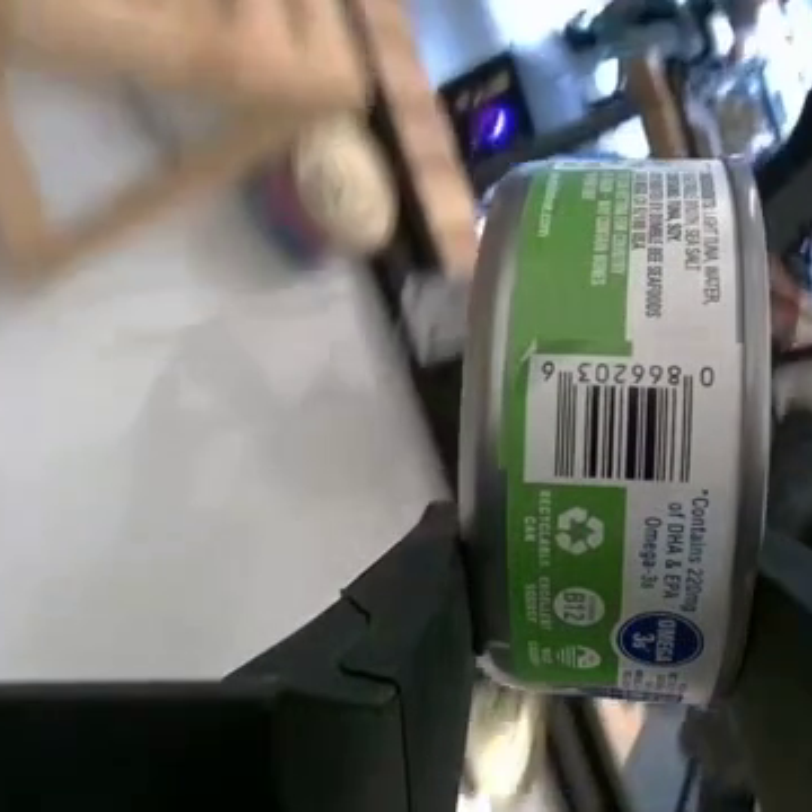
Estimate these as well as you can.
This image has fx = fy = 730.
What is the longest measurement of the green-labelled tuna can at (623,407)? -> About 0.068 metres.
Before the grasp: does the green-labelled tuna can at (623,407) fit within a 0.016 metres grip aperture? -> no
